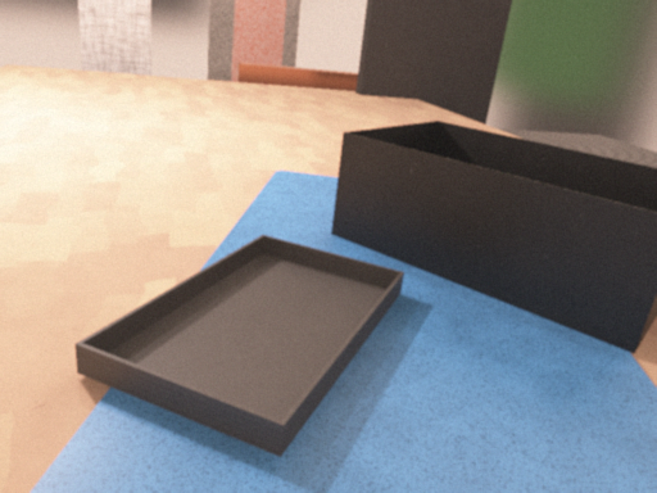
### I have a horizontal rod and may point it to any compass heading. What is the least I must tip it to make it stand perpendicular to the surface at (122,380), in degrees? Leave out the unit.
0

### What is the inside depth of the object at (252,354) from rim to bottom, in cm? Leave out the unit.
1.6

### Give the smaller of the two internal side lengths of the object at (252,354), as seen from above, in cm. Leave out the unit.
11.8

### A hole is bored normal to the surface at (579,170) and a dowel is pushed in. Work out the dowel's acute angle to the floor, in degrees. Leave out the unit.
0

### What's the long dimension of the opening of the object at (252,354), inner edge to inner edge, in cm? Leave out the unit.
19.4

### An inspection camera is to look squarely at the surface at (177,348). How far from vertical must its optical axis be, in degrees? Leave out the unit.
0

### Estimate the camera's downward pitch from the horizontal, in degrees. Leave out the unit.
22

